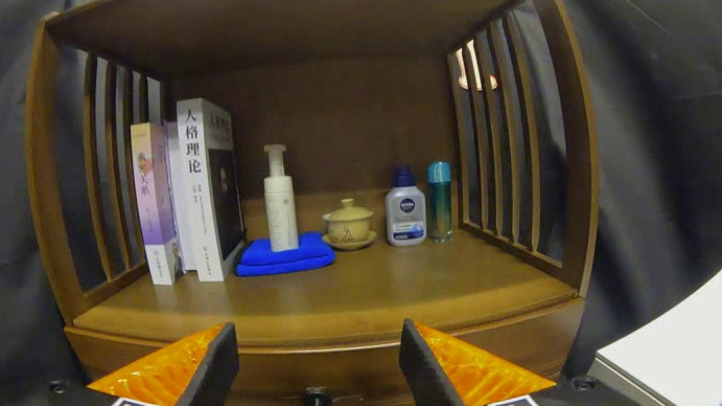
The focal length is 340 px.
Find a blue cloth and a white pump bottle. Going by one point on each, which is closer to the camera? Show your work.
Blue cloth: at (261, 261), depth ≈ 44.3 cm
White pump bottle: at (280, 208), depth ≈ 49.8 cm
Compare the depths: 44.3 < 49.8
Closer to the camera: blue cloth
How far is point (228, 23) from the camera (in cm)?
36.9
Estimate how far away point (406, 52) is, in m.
0.552
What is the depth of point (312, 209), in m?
0.605
